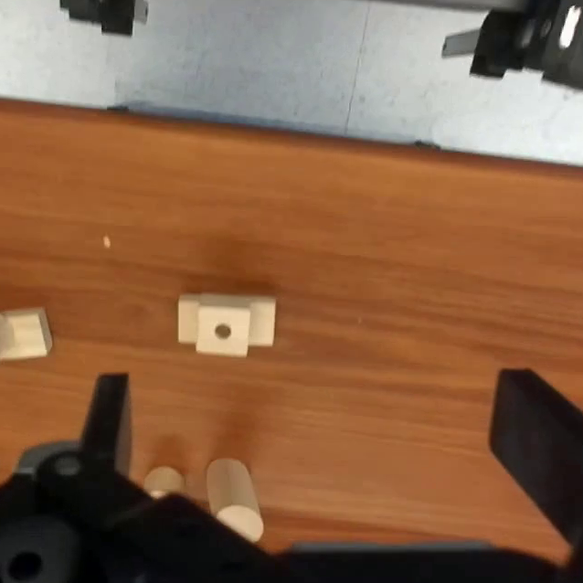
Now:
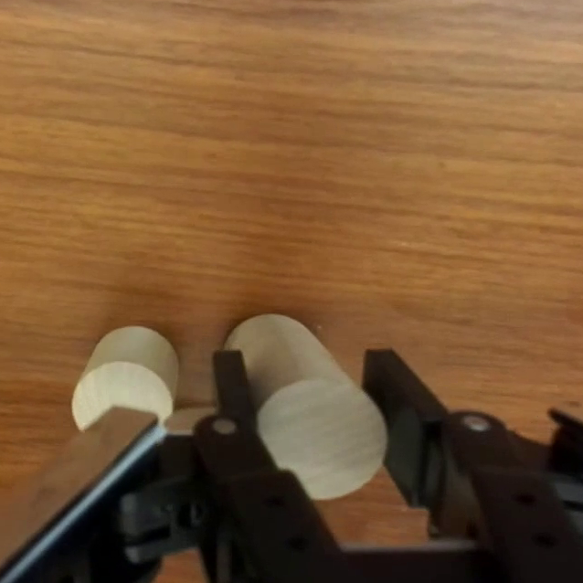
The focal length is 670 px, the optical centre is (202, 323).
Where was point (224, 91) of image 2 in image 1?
[211, 380]
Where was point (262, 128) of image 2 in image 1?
[227, 395]
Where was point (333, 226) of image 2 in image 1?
[259, 434]
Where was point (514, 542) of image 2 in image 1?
on the gripper
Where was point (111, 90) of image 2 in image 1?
[162, 377]
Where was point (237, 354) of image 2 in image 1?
[210, 504]
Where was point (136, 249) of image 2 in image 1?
[172, 438]
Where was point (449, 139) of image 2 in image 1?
[308, 403]
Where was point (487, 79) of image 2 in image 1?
[323, 382]
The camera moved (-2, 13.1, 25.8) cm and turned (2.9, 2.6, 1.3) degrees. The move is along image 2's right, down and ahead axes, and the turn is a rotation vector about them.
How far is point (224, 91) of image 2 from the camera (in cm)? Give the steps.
Same point in image 1: (211, 380)
Lens distortion: small
Corrected for the turn = (211, 380) rotated by (-2.9, -2.6, -1.3) degrees = (182, 414)
Parallax in y = 414 − 91 = 323 px
Pixels from centre = 414 − 323 = 91 px
Depth = (focal length × move down − pixels from centre × move ahead) ÷ parallax = (670 × 13.1 − 91 × 25.8) ÷ 323 = (8777 − 2347.8) ÷ 323 = 6429.2 ÷ 323 = 19.9 cm
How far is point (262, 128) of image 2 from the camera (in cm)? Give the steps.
Same point in image 1: (227, 395)
Lens distortion: small
Corrected for the turn = (227, 395) rotated by (-2.9, -2.6, -1.3) degrees = (199, 429)
Parallax in y = 429 − 128 = 301 px
Pixels from centre = 429 − 323 = 106 px
Depth = (focal length × move down − pixels from centre × move ahead) ÷ parallax = (670 × 13.1 − 106 × 25.8) ÷ 301 = (8777 − 2734.8) ÷ 301 = 6042.2 ÷ 301 = 20.1 cm
